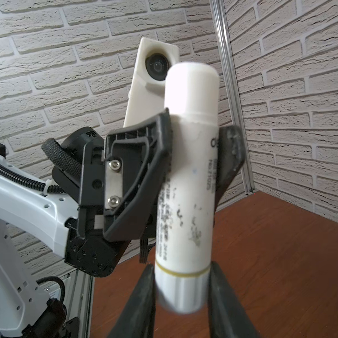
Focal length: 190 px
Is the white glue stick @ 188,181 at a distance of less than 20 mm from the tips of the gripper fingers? No.
